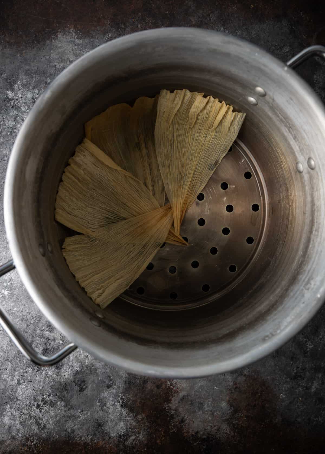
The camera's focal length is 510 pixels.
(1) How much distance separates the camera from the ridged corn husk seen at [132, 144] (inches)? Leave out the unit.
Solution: 25.0
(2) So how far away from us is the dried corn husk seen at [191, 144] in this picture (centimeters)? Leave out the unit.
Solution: 63.1
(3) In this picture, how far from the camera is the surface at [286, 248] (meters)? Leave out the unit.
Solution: 0.599
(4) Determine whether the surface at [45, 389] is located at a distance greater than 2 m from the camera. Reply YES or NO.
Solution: NO
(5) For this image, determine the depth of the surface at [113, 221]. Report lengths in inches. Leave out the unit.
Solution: 24.6
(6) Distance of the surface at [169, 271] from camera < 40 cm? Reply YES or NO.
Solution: NO
